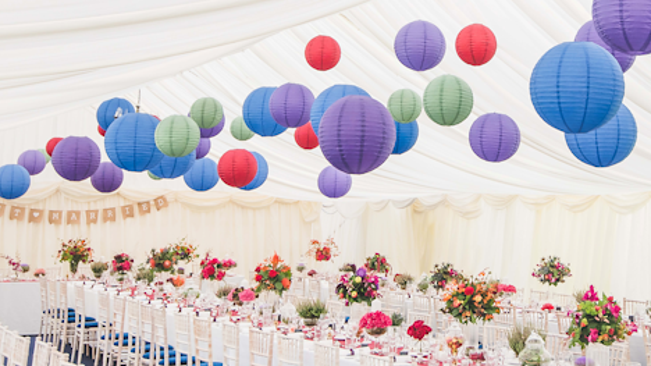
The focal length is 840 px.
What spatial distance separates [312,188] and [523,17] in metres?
8.12

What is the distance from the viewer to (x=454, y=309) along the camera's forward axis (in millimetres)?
7018

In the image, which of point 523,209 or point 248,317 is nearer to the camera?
point 248,317

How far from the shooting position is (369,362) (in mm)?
5837

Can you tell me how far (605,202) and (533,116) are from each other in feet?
13.2

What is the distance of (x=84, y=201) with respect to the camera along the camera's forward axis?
18012 millimetres

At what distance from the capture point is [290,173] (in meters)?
15.5

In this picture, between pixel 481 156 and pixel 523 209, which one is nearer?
pixel 481 156

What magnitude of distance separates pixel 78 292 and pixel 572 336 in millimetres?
9341

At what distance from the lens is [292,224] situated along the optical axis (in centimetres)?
1978

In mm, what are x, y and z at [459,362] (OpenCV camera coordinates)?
(1041, 1382, 6481)

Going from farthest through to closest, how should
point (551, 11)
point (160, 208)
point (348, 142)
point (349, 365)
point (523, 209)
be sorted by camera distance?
point (160, 208)
point (523, 209)
point (551, 11)
point (349, 365)
point (348, 142)

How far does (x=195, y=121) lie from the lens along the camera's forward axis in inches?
369

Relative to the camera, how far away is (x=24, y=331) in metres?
14.8

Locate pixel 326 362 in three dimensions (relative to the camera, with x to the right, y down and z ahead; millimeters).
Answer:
(22, 1348, 6482)

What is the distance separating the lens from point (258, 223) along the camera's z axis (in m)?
19.4

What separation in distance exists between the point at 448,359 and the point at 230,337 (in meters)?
2.45

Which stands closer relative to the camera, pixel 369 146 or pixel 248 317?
pixel 369 146

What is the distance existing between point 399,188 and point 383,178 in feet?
3.30

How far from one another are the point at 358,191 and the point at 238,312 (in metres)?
6.58

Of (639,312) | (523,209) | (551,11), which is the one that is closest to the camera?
(551,11)

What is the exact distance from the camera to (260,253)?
63.6 ft

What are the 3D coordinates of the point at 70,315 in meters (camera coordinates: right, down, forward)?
(-3.83, 1.99, 13.63)
